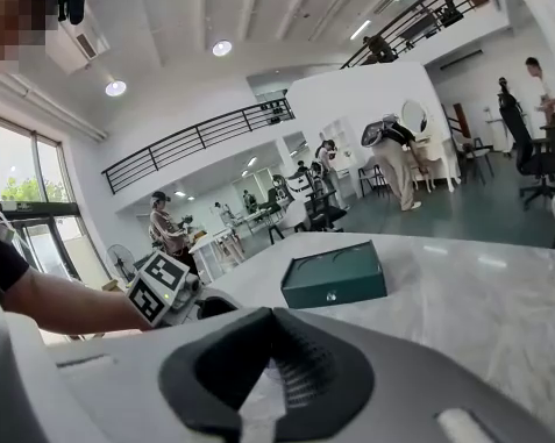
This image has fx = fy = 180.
Which object has the greater depth, the spot at (226,138) or the spot at (318,269)? Tell me briefly.
Answer: Probably the spot at (226,138).
Give the depth of the spot at (142,243) relative to the camera. Report lengths in m. Tell me briefly.
Answer: The spot at (142,243) sits about 4.90 m away.
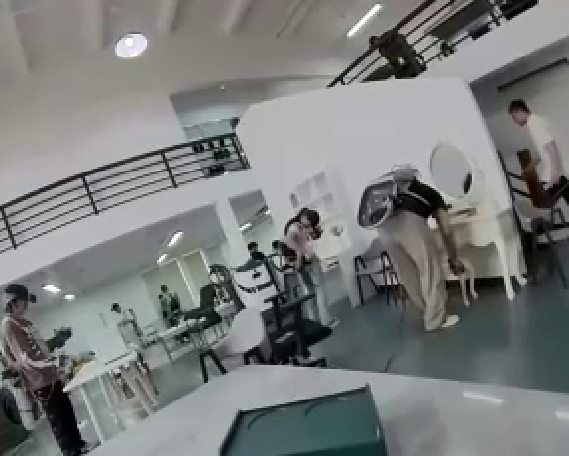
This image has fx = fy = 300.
Which object has the greater depth, the spot at (125,123) or the spot at (308,439)? Tell me briefly.
Answer: Probably the spot at (125,123).
Give the depth of the spot at (76,115) relative to the camera. Report lengths in m. Tell me briefly.
Answer: The spot at (76,115) sits about 4.97 m away.
